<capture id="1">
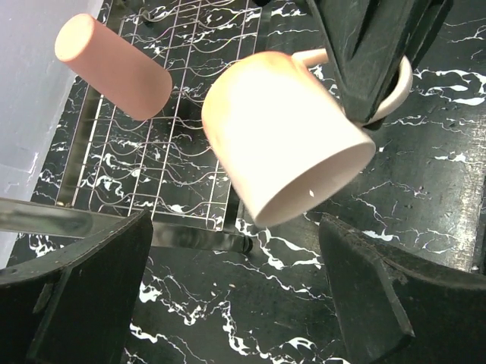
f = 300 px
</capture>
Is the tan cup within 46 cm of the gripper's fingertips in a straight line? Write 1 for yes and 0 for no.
1
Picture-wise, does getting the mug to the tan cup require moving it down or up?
up
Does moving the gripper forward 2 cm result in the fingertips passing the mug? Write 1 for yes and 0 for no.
0
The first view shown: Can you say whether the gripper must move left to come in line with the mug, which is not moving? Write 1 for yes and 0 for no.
0
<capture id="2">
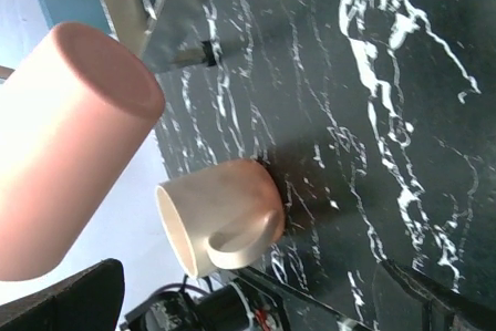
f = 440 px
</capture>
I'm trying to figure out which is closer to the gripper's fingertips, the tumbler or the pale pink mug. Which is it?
tumbler
